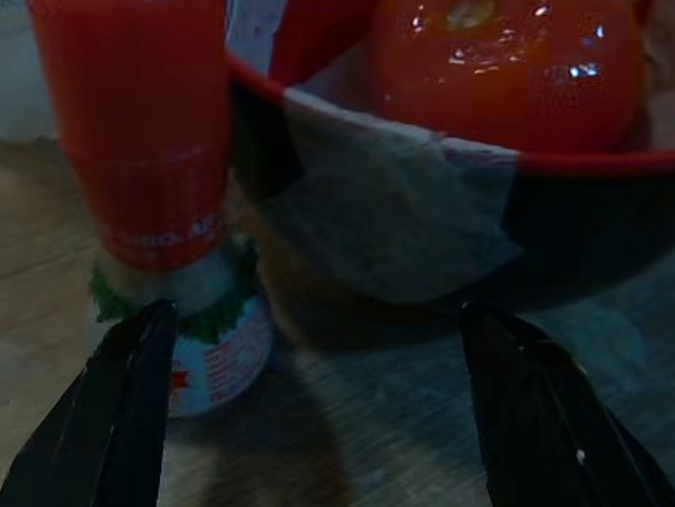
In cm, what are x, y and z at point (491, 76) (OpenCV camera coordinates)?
(3.4, -3.9, 14.9)

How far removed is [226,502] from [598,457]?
0.260 ft

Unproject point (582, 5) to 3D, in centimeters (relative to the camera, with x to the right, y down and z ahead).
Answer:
(5.6, -5.7, 15.4)

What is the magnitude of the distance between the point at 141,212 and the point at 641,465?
7.5 centimetres

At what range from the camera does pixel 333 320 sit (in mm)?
162

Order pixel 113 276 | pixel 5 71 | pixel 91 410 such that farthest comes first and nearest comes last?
pixel 5 71
pixel 113 276
pixel 91 410

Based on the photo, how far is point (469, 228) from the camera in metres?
0.110

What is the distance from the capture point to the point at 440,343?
0.523 ft

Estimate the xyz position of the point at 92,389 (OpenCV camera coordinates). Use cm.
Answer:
(-3.0, 1.7, 7.8)

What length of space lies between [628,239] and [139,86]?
0.280 ft

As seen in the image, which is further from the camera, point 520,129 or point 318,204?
point 520,129

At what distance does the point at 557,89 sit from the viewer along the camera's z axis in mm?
147

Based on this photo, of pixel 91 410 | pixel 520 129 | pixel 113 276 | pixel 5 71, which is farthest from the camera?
pixel 5 71

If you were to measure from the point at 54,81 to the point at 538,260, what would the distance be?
84 millimetres

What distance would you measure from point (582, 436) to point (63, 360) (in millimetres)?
117

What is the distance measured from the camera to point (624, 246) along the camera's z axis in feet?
0.389

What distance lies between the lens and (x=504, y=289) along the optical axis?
0.124 metres

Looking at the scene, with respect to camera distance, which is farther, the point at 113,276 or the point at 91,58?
the point at 113,276

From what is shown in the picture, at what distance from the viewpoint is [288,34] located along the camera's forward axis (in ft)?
0.596

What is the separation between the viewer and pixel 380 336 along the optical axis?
0.523ft

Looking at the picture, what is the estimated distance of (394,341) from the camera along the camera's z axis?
15.9 centimetres

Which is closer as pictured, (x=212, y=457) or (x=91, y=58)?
(x=91, y=58)

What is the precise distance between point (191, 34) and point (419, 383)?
9.7 centimetres
